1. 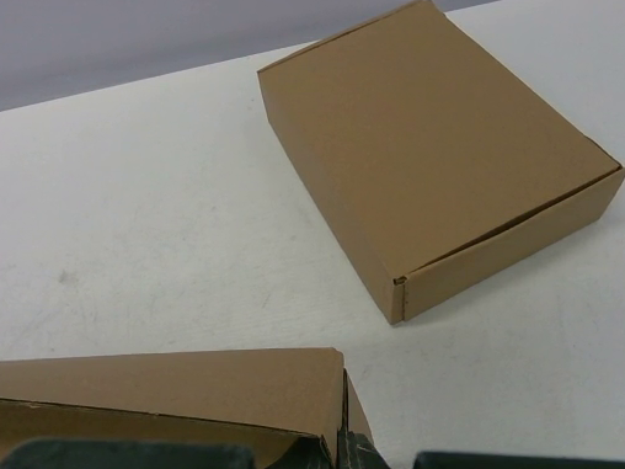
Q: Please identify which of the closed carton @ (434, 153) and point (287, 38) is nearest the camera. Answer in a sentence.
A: Out of the closed carton @ (434, 153) and point (287, 38), closest to the camera is the closed carton @ (434, 153).
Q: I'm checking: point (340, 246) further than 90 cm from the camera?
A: no
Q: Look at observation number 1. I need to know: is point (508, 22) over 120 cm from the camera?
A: no
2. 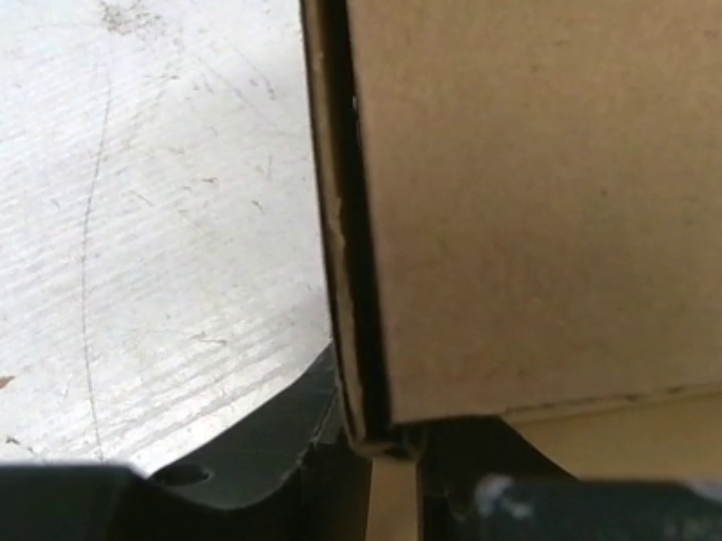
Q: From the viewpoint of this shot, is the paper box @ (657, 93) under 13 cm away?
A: yes
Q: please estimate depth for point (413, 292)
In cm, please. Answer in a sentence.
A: From the look of it, point (413, 292) is 8.0 cm from the camera.
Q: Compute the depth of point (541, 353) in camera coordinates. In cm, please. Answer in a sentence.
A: The distance between the lens and point (541, 353) is 7.8 cm.
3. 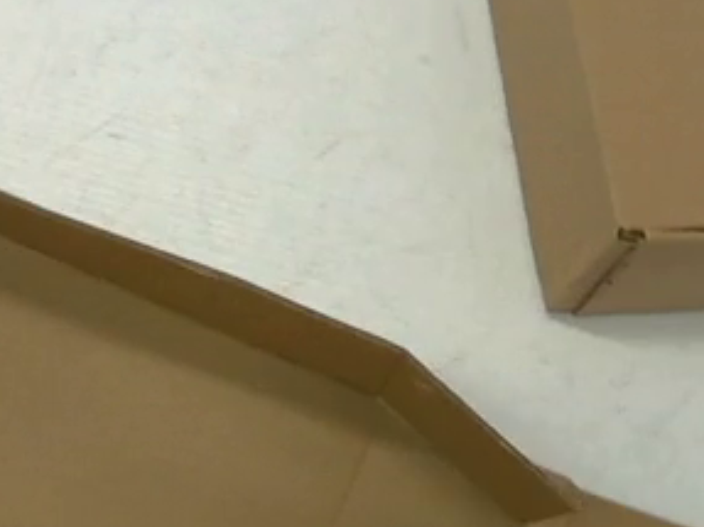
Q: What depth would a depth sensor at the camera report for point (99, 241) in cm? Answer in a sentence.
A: The distance from the camera to point (99, 241) comes out to 31.3 cm.
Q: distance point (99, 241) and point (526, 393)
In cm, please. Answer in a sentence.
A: The vector from point (99, 241) to point (526, 393) has a length of 15.2 cm.
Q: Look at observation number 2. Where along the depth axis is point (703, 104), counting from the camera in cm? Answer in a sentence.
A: The distance between the lens and point (703, 104) is 7.7 cm.
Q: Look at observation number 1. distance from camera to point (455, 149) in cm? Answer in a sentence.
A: Point (455, 149) sits 35.0 cm from the camera.
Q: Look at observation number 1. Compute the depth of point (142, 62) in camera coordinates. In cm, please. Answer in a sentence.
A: Relative to the camera, point (142, 62) sits at a depth of 60.1 cm.
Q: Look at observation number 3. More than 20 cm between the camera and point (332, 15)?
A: yes
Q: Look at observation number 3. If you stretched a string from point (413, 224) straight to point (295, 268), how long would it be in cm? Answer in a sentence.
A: In the real scene, point (413, 224) and point (295, 268) are separated by 4.8 cm, point to point.
